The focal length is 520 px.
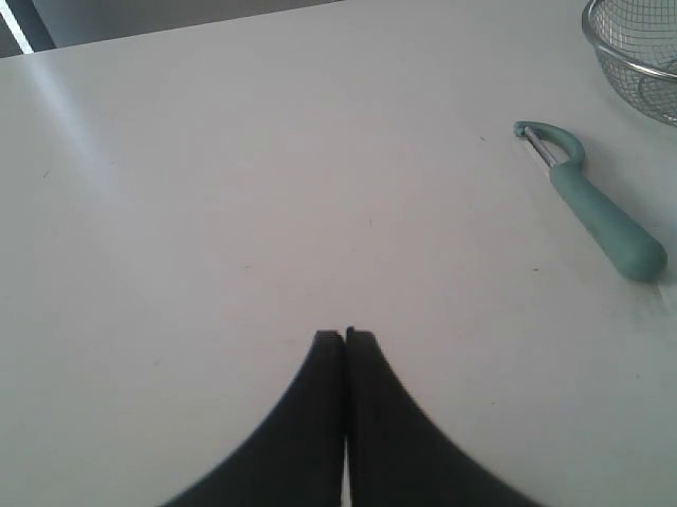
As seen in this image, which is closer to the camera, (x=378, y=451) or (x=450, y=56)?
(x=378, y=451)

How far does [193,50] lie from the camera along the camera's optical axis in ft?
2.066

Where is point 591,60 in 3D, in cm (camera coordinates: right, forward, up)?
(23.0, 47.3, 15.3)

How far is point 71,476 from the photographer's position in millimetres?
242

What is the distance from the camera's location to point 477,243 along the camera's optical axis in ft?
1.049

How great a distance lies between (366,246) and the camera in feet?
1.085

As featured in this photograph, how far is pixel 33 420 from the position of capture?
0.267 meters

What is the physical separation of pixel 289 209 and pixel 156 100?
0.252 metres

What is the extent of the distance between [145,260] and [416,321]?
18.5cm

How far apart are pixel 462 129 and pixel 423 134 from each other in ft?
0.102

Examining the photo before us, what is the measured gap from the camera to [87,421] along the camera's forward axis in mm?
262

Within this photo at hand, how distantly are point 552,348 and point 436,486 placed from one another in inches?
8.68

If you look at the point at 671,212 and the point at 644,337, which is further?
the point at 671,212

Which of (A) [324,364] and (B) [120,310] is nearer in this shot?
(A) [324,364]

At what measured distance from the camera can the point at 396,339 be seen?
0.900 ft

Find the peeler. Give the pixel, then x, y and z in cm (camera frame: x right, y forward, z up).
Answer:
[597, 206], at (15.2, 30.7, 1.4)

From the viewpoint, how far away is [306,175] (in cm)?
39.8

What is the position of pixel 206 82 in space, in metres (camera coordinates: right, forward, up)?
(-0.137, 0.553, 0.156)
